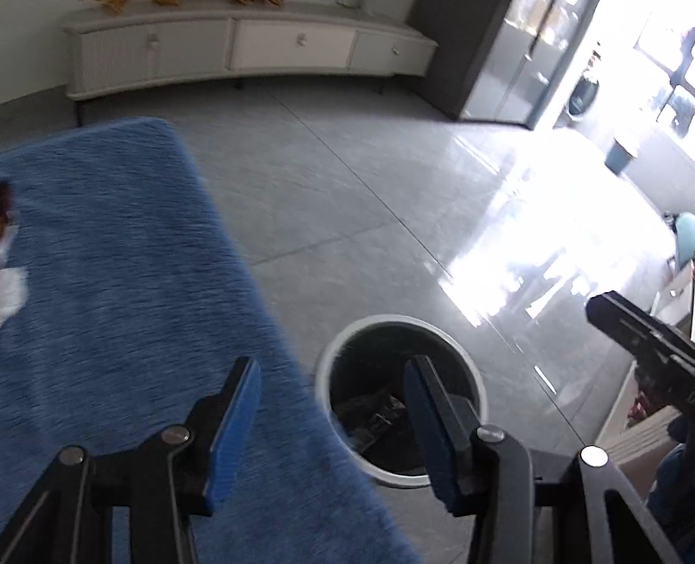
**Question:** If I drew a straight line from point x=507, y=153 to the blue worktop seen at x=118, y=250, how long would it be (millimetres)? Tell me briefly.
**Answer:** Roughly 2091 millimeters.

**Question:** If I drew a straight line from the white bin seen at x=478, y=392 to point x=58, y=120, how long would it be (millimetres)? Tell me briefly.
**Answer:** Roughly 1583 millimeters.

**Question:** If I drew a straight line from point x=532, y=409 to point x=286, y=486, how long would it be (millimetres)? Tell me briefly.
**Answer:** Roughly 873 millimeters.

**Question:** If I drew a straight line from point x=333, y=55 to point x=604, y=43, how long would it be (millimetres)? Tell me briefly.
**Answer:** Roughly 2657 millimeters.

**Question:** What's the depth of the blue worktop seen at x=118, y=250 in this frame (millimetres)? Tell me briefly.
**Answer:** That's 226 millimeters.

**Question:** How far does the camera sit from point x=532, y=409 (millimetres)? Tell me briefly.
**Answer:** I'd estimate 832 millimeters.

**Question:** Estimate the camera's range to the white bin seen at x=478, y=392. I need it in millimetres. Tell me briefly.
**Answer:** Looks like 498 millimeters.

